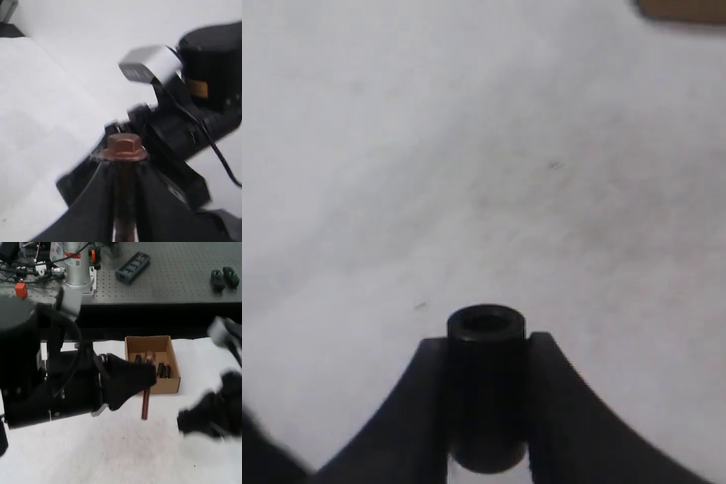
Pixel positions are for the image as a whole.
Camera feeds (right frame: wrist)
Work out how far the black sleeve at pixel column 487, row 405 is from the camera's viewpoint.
About 0.108 m.
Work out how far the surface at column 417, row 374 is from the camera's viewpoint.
About 0.098 m.
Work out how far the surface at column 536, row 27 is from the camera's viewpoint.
About 0.429 m.
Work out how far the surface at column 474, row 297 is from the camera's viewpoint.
About 0.384 m.
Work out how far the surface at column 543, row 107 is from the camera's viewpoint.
About 0.398 m.
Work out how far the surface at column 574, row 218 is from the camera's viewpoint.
About 0.353 m.
